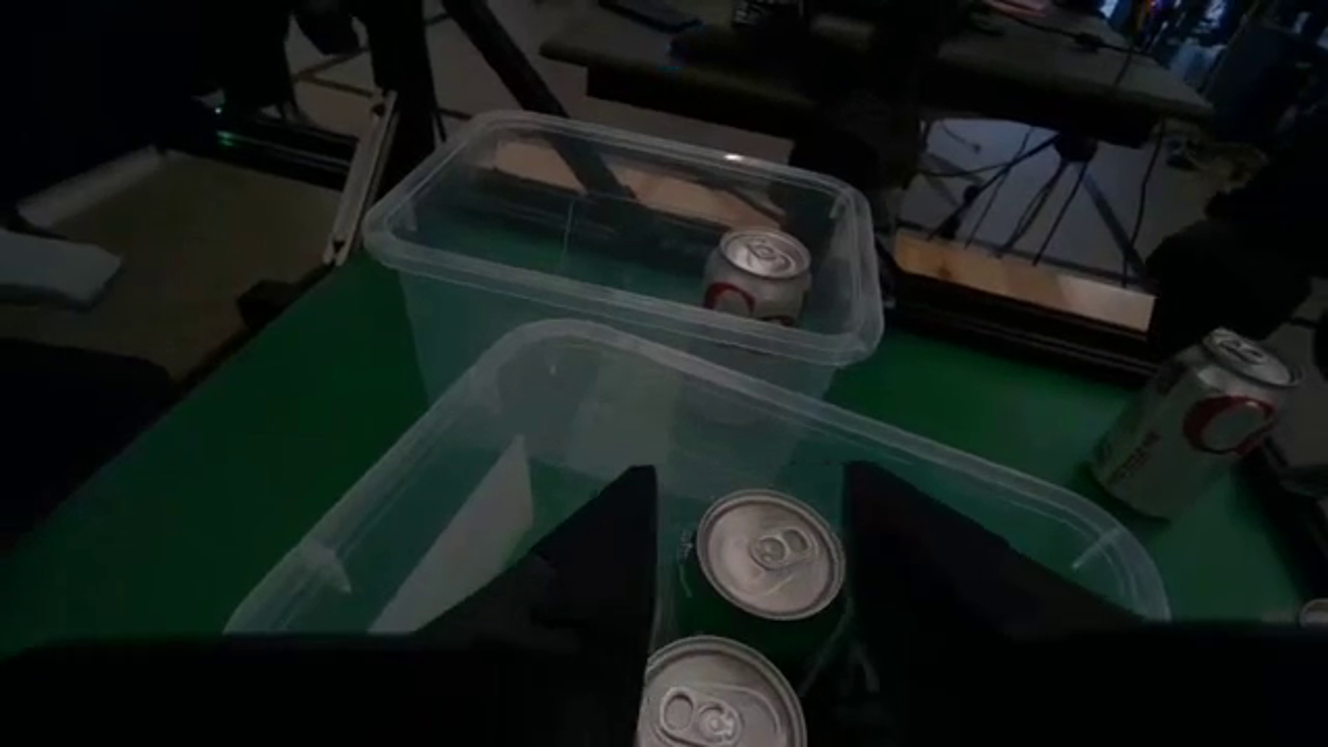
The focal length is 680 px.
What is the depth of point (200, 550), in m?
0.347
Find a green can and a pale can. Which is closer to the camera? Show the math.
Green can: at (762, 552), depth ≈ 24.4 cm
Pale can: at (1200, 416), depth ≈ 41.5 cm
Depths: 24.4 < 41.5
Answer: green can
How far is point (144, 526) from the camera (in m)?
0.354
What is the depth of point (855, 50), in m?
0.807
